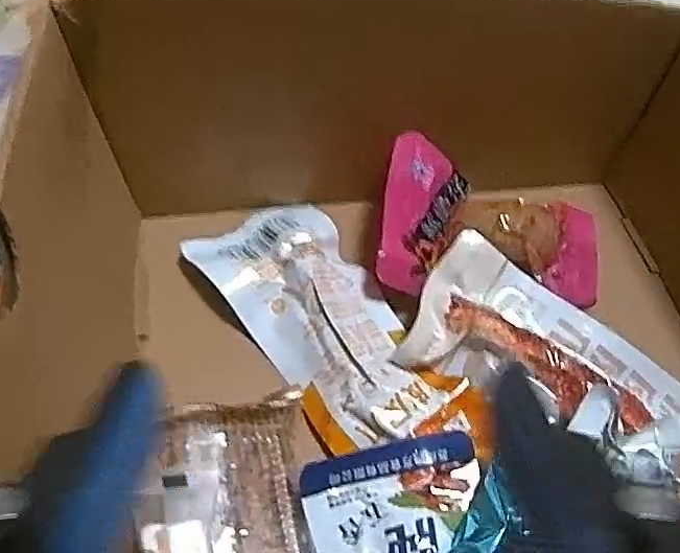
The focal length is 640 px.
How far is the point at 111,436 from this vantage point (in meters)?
0.10

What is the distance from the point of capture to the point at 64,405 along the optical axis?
0.17 metres

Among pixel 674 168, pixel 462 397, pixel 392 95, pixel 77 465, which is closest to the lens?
pixel 77 465

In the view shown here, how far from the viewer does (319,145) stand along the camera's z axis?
298 millimetres

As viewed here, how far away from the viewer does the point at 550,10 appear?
10.29 inches

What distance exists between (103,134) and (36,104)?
75 mm

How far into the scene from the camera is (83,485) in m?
0.08

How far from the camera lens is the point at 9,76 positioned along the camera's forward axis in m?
0.41

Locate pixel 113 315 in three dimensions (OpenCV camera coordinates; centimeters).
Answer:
(-8.8, 1.6, 24.1)

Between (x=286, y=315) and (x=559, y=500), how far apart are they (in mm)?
200

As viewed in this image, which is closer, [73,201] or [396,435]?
[73,201]

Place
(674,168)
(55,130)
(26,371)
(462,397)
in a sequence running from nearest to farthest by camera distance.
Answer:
1. (26,371)
2. (55,130)
3. (462,397)
4. (674,168)

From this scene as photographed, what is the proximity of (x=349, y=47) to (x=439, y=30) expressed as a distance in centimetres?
4.0

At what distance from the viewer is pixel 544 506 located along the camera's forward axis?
0.266 feet

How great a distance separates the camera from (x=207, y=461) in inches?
8.55

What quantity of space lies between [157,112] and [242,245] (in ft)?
0.24

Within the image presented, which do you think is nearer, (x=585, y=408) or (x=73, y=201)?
(x=73, y=201)

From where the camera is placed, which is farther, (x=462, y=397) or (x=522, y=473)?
(x=462, y=397)

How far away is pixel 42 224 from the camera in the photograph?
0.18 meters

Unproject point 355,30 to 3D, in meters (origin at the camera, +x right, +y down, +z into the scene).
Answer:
(0.007, -0.101, 0.252)

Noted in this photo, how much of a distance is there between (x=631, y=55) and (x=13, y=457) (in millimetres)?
314

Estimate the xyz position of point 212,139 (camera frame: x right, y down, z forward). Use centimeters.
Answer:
(-5.8, -6.1, 28.1)

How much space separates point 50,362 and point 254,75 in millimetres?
149
